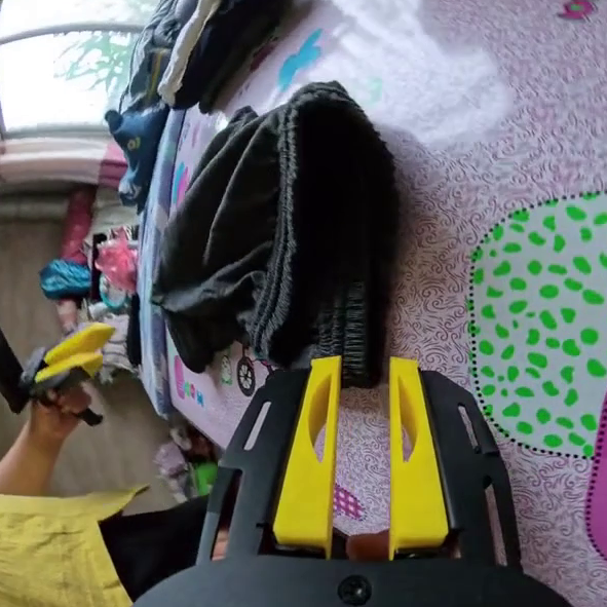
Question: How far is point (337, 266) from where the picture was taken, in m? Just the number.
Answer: 0.201

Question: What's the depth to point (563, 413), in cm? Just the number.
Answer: 9.2

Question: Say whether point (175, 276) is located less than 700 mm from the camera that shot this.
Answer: yes

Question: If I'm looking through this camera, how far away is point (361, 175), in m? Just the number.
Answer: 0.179

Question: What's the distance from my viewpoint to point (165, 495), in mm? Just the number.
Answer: 2846

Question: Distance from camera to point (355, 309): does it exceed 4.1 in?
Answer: yes

